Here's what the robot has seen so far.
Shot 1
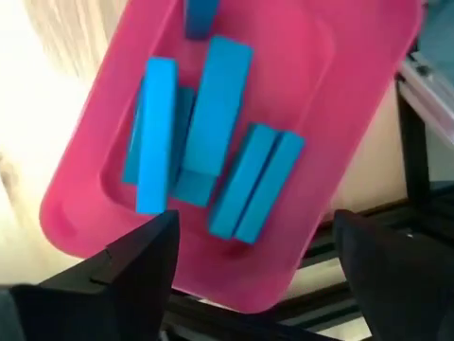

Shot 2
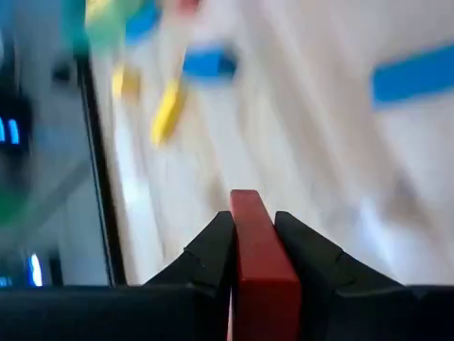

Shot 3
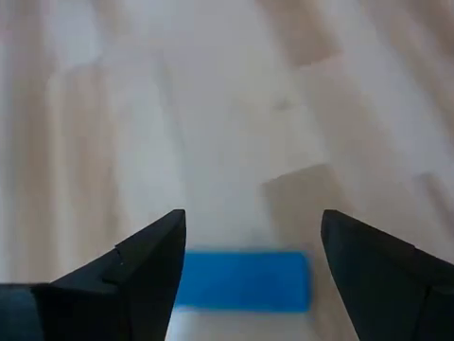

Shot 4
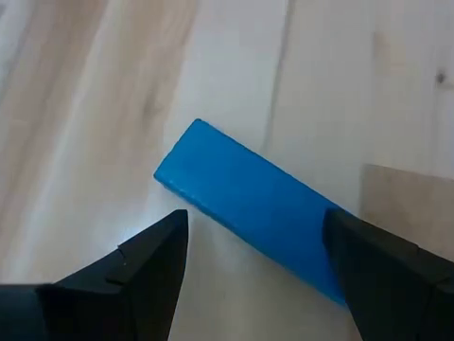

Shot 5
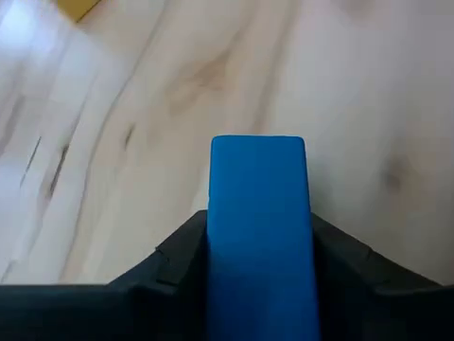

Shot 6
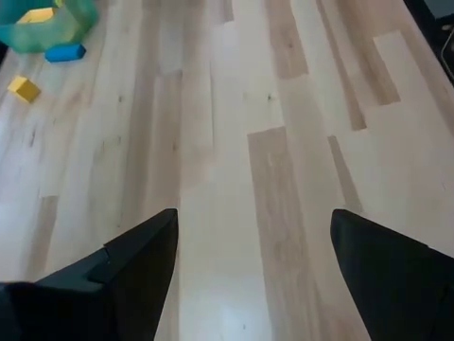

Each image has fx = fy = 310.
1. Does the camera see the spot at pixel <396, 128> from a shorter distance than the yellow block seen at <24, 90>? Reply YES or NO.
YES.
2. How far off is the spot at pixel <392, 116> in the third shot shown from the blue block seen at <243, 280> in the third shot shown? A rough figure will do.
14 centimetres.
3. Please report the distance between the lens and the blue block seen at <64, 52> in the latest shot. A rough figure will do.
55 centimetres.
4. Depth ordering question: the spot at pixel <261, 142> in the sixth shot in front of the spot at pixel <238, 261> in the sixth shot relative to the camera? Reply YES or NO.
NO.
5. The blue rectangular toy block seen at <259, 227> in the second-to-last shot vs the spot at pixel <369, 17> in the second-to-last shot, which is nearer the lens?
The blue rectangular toy block seen at <259, 227> in the second-to-last shot.
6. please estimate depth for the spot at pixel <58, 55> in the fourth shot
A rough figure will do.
13 centimetres.
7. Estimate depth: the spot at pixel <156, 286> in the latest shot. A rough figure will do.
9 centimetres.
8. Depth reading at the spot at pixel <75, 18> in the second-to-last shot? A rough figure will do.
18 centimetres.
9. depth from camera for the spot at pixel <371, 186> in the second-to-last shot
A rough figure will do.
11 centimetres.
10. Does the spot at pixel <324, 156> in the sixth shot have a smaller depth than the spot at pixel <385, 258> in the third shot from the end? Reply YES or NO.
NO.
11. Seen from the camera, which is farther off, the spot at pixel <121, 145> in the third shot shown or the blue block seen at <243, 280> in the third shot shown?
The spot at pixel <121, 145> in the third shot shown.
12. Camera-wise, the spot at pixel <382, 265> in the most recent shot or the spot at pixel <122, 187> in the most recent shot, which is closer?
The spot at pixel <382, 265> in the most recent shot.
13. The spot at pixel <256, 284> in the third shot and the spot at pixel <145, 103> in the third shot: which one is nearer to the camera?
The spot at pixel <256, 284> in the third shot.
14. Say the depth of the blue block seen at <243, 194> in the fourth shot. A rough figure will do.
11 centimetres.
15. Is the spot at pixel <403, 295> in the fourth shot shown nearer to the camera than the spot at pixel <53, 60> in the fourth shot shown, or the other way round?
The spot at pixel <403, 295> in the fourth shot shown.
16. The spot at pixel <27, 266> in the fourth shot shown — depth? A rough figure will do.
11 centimetres.
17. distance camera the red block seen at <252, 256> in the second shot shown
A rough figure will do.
7 centimetres.
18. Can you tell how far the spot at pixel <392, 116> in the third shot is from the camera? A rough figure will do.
20 centimetres.
